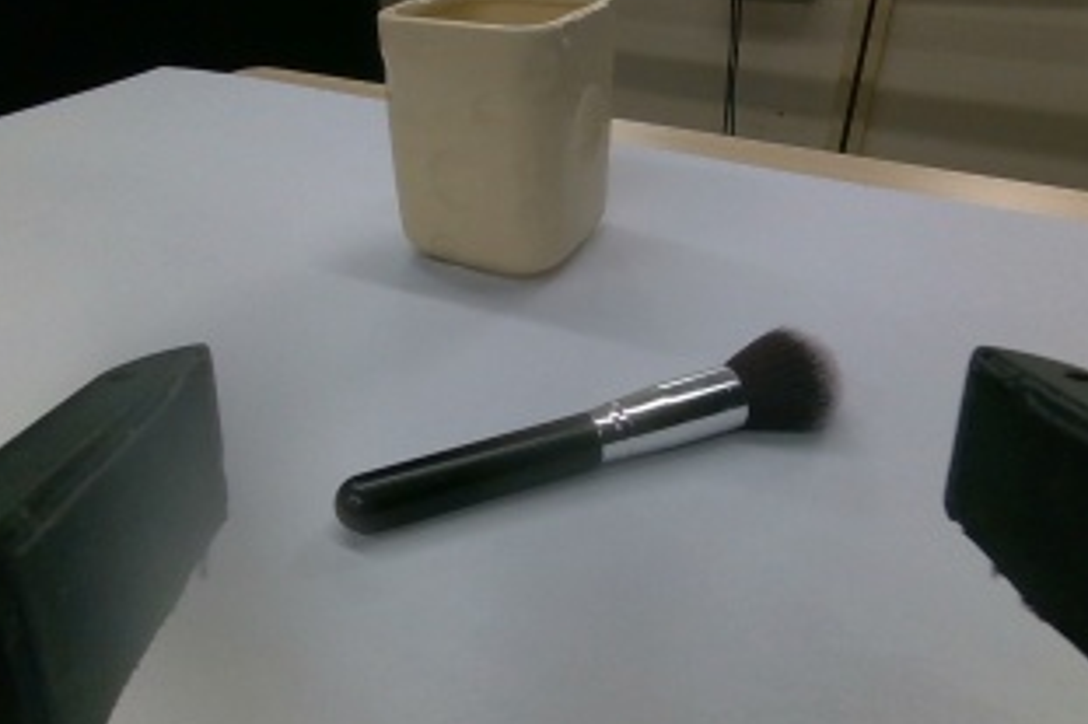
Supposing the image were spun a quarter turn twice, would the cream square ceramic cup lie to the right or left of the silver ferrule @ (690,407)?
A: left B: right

B

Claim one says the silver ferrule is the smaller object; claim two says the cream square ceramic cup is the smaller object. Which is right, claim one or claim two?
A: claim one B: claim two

A

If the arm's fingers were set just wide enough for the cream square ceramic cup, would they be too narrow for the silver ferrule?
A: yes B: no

B

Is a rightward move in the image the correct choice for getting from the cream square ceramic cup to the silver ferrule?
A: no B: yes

B

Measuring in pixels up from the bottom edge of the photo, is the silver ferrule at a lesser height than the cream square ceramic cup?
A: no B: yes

B

